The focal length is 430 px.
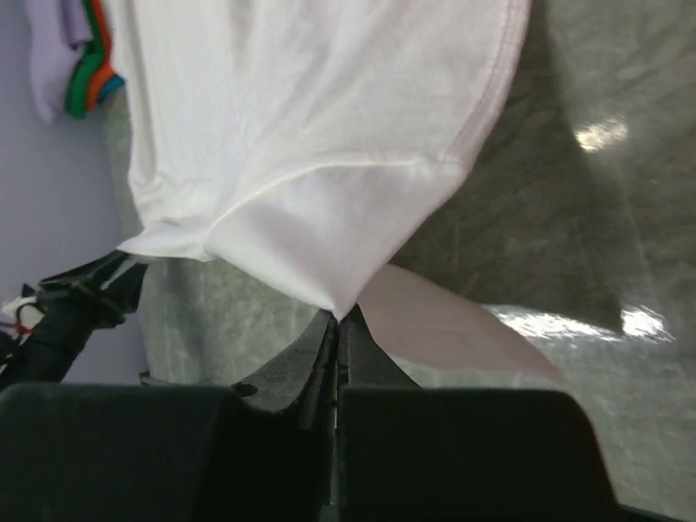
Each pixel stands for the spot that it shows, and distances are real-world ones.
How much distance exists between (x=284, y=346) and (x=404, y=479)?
1.289 ft

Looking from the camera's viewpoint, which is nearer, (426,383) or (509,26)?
(509,26)

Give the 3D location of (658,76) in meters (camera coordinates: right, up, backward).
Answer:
(0.119, 0.072, -0.167)

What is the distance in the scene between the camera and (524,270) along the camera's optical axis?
220mm

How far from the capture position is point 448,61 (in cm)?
22.5

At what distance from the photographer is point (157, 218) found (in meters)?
0.542

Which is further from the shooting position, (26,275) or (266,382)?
(26,275)

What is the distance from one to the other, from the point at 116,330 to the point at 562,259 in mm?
807

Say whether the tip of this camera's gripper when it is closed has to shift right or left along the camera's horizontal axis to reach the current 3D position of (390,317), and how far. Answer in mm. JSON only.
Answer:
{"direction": "right", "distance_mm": 26}

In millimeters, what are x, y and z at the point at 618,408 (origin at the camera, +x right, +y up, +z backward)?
(121, -69, -196)

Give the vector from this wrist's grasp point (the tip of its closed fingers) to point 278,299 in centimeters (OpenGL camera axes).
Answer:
(-6.8, -2.0, -25.5)

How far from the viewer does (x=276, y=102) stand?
336mm

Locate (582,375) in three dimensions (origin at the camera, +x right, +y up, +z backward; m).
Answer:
(0.110, -0.057, -0.206)

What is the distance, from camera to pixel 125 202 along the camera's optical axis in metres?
0.739

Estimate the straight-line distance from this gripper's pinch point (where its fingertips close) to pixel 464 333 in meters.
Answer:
0.118

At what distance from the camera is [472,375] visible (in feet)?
0.822

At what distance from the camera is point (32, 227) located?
0.719m

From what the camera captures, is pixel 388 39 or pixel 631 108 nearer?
pixel 631 108

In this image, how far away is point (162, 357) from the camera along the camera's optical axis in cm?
70.2

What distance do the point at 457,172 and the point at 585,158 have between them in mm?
59

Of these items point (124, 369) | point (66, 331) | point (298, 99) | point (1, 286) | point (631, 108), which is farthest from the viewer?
point (124, 369)

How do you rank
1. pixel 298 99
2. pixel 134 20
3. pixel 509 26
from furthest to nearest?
pixel 134 20 → pixel 298 99 → pixel 509 26

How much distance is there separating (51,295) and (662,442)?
23.85 inches

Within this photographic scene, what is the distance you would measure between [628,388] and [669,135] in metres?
0.111

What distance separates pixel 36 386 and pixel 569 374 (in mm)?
225

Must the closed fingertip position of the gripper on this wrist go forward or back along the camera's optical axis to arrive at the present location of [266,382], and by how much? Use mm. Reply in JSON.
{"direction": "back", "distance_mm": 69}

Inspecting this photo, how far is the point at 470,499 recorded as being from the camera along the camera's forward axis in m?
0.029
